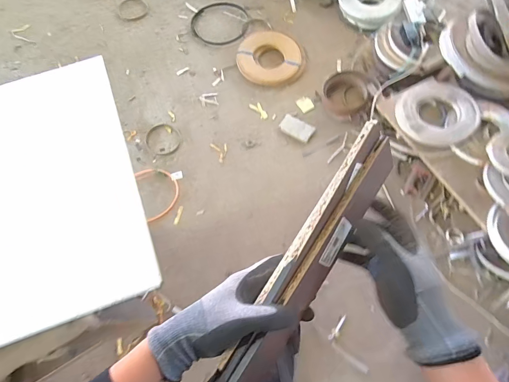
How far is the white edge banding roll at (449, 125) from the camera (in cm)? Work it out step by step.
Edge pixels: (394, 113), (480, 113)
Physical size ≈ 41.2 cm
Apparent size = 480 - 394 = 86 px
Focal length ≈ 310 px
Distance = focal length · physical size / apparent size = 310 · 41.2 / 86 = 148.5 cm
